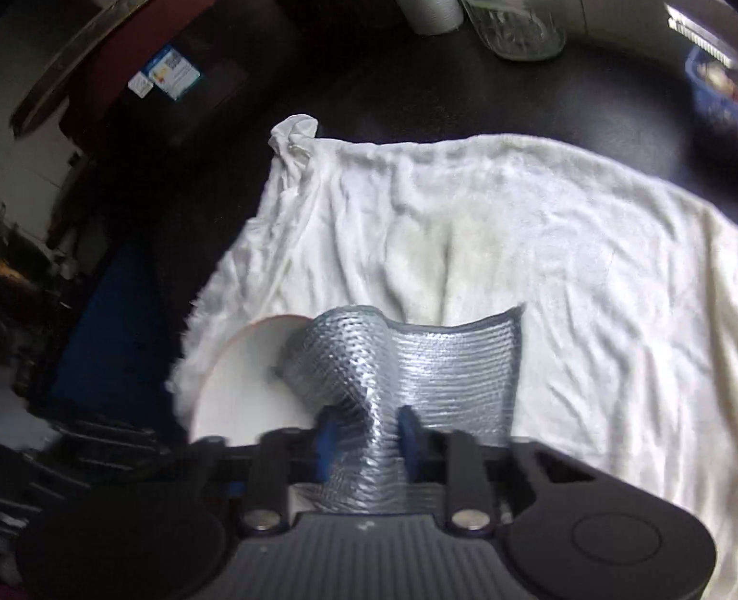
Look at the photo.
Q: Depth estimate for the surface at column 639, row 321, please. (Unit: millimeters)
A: About 146 mm from the camera.
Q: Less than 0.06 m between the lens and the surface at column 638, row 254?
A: No
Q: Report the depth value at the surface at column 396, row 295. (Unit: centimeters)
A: 22.0 cm.
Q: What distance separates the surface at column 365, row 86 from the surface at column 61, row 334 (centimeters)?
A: About 84.4 cm, straight-line.
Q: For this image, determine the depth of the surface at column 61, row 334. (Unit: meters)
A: Somewhere near 0.627 m.
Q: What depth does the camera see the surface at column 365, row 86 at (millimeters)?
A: It's about 349 mm away.
